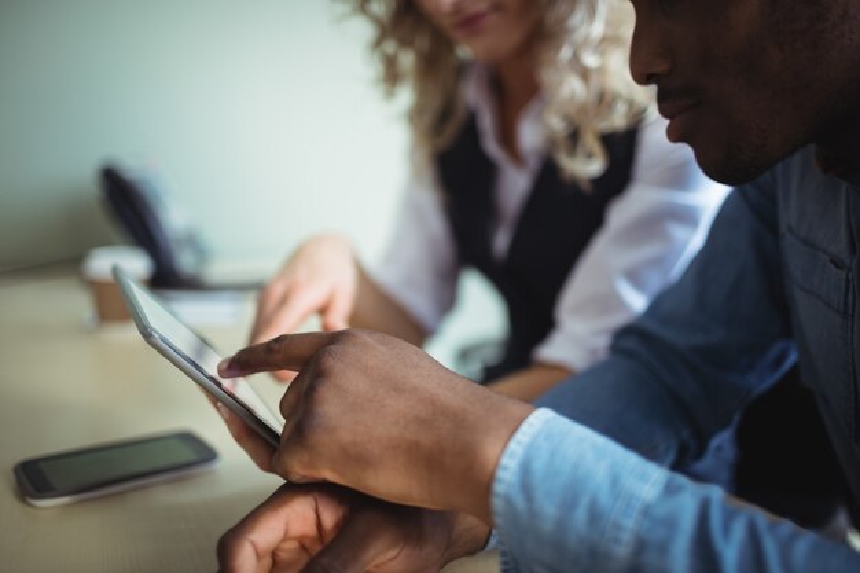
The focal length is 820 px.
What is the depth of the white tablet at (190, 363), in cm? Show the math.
Opposite edges: (117, 284), (282, 429)
True span ≈ 15.5 cm
Span in pixels = √((282 - 117)² + (429 - 284)²) = 220 px
Distance = focal length · true span / span in pixels = 820 · 15.5 / 220 = 57.8 cm
